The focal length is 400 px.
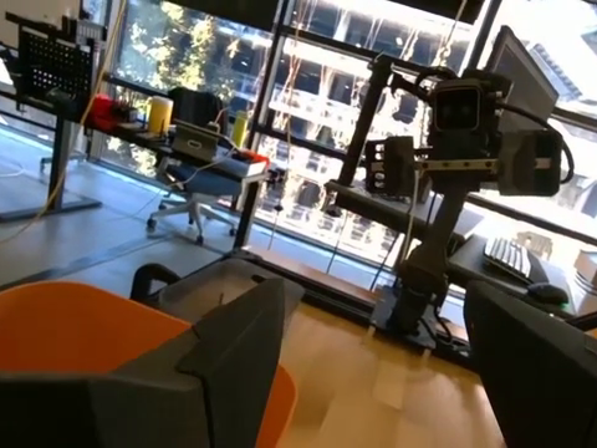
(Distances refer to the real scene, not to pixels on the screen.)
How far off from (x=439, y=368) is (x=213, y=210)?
9.855 ft

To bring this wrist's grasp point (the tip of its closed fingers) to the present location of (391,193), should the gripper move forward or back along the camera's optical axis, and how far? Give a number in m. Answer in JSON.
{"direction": "forward", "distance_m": 0.314}

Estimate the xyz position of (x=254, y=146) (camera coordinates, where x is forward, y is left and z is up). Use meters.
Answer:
(3.726, 0.390, 0.706)

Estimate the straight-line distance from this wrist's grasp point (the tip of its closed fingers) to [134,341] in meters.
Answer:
0.374

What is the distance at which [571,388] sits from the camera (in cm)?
5.9

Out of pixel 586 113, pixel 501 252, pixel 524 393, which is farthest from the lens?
pixel 586 113

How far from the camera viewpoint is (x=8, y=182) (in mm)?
3158

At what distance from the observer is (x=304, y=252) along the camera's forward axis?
11.166 feet

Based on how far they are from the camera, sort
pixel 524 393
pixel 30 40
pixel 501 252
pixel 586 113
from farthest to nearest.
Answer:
pixel 586 113 → pixel 30 40 → pixel 501 252 → pixel 524 393

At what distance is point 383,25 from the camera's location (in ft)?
10.838

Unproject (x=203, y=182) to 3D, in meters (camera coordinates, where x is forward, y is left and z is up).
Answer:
(3.025, 0.684, 0.303)

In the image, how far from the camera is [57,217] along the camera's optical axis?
2859 mm

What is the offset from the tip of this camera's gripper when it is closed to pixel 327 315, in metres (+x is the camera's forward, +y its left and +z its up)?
(0.651, -0.035, -0.153)

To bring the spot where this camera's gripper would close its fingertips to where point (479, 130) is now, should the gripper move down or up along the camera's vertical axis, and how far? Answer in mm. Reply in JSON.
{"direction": "up", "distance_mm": 117}

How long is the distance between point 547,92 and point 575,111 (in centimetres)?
242.3

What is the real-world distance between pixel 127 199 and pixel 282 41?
1.887 m

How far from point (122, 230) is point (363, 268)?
188.7 cm

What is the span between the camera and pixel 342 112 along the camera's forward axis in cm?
348.4

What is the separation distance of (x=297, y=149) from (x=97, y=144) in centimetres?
196.7

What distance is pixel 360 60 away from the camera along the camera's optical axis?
3.376 m

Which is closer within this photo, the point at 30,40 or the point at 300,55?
the point at 30,40

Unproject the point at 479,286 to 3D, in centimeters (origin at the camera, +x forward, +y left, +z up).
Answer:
(9.4, -4.4, -1.5)

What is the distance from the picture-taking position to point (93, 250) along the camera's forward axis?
257.5 centimetres

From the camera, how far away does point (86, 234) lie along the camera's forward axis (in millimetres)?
2746

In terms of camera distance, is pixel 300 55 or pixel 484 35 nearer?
pixel 484 35

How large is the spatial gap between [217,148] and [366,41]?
1945 mm
